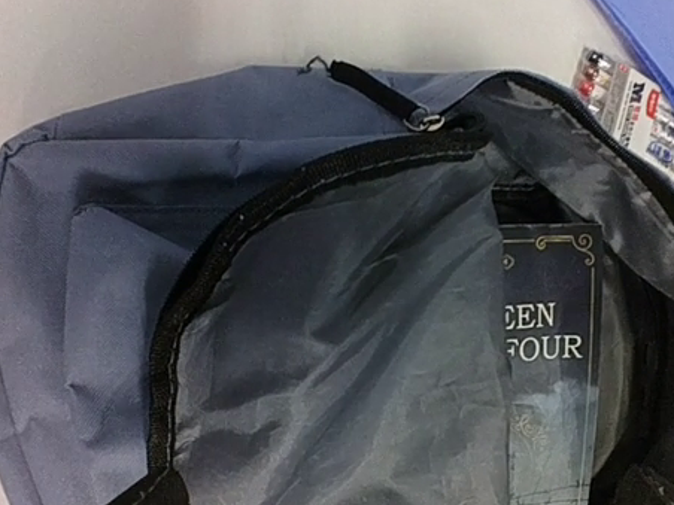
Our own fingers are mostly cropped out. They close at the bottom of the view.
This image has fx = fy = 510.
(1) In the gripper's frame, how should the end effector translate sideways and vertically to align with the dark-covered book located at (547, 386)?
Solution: right 3.1 in, then down 4.2 in
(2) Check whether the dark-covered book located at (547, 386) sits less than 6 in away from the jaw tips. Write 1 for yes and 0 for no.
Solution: 0
